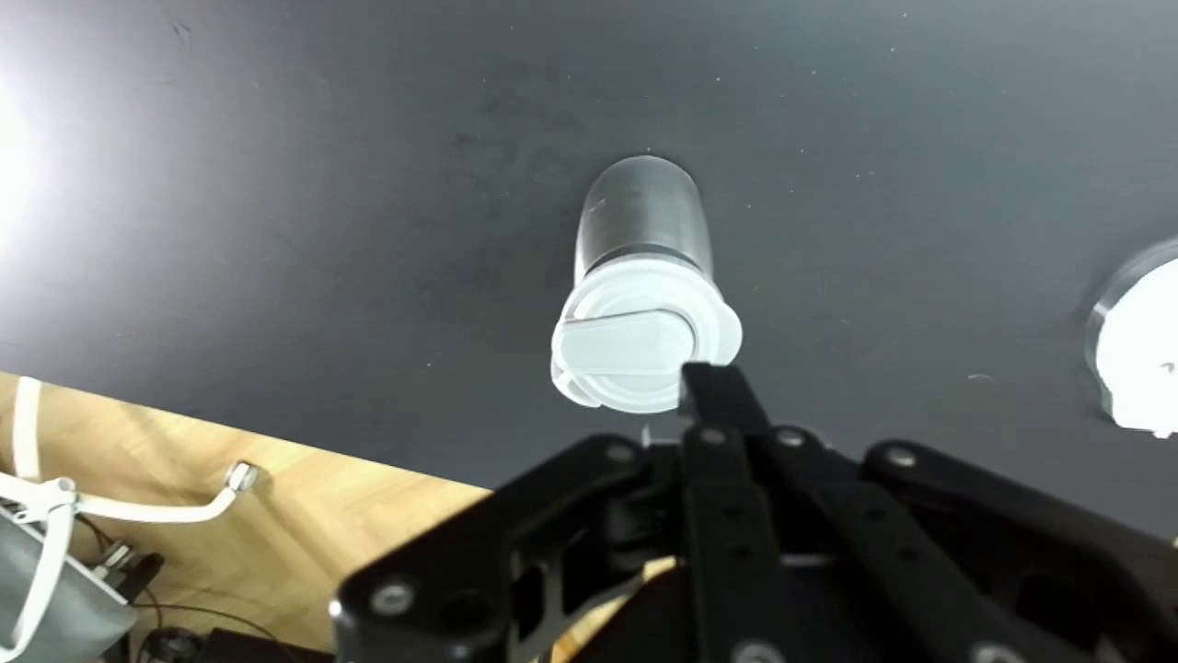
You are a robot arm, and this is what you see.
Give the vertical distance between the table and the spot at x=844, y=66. About 0.0 cm
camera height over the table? About 54.6 cm
